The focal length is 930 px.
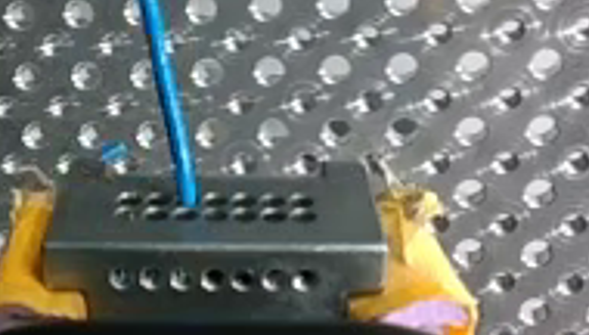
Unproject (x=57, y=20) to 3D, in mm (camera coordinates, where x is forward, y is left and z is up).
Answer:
(294, 76, 47)

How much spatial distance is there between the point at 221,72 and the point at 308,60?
0.091 feet

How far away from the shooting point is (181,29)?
0.290m

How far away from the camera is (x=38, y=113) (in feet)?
1.001

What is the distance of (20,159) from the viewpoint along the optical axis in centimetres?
31.5

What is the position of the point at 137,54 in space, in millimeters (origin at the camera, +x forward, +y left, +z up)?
(294, 50, 36)

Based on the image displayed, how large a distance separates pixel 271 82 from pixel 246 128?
17mm

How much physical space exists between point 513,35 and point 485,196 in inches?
1.98

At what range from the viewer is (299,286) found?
119 mm

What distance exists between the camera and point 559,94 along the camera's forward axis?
11.09 inches

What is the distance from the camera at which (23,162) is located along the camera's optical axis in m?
0.313

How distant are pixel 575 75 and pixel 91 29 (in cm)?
14.7

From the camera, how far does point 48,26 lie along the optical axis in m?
0.295

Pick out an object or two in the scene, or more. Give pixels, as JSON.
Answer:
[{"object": "connector", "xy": [209, 237]}]

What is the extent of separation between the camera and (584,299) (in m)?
0.301
